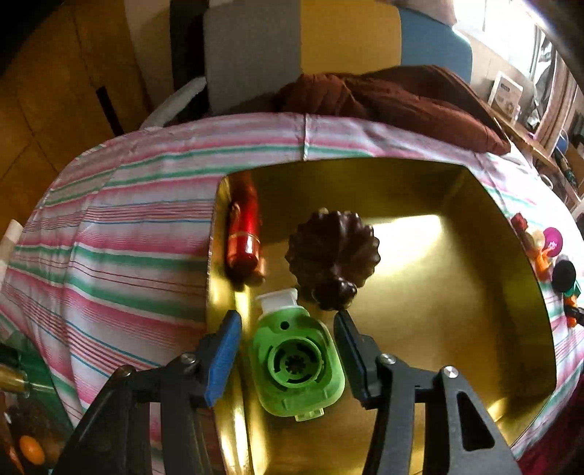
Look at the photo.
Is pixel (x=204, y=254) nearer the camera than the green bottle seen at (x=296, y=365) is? no
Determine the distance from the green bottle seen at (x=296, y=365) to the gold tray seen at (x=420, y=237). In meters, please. 0.18
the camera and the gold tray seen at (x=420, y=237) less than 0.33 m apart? yes
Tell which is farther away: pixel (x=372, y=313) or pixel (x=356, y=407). pixel (x=372, y=313)
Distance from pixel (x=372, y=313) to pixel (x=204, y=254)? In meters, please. 0.16
